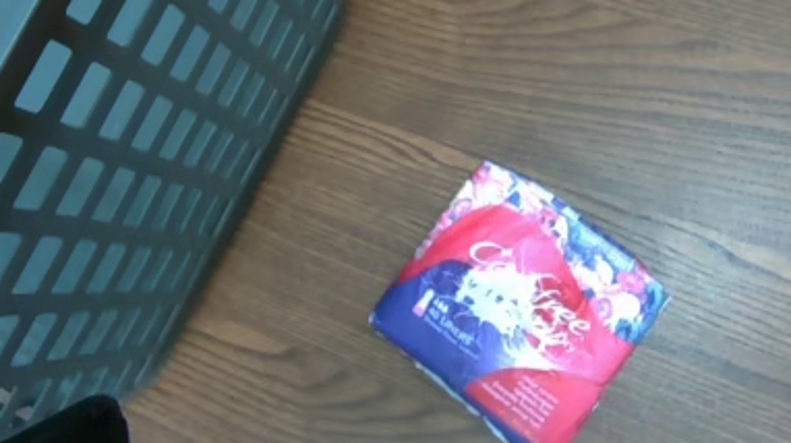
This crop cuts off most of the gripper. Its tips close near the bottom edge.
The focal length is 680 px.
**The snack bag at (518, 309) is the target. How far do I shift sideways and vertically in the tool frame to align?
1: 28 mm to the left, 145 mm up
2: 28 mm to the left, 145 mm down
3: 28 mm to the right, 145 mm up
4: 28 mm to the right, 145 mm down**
4

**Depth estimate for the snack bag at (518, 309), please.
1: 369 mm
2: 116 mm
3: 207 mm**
1

